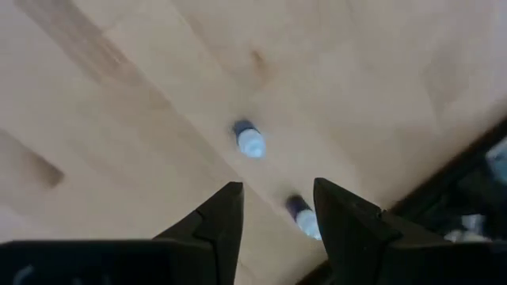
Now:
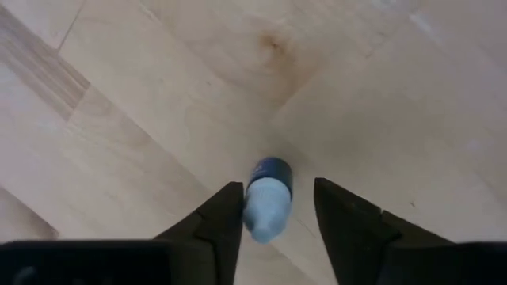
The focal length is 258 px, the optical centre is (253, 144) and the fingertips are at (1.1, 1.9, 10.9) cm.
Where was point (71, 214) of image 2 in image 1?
[83, 159]
